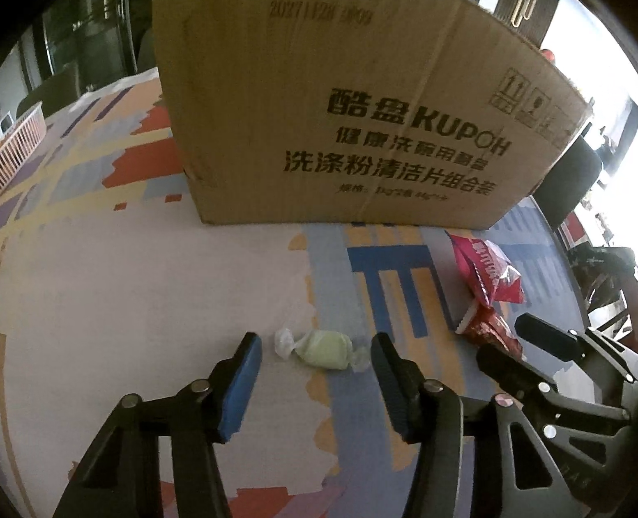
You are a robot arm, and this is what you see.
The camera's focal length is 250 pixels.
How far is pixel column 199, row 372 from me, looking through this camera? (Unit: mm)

110 mm

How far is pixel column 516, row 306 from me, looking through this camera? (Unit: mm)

158 mm

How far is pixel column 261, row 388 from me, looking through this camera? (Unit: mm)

112 mm

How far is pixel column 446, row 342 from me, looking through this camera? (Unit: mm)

136 mm

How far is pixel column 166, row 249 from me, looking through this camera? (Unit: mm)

141 mm

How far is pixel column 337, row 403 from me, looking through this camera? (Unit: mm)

113 mm

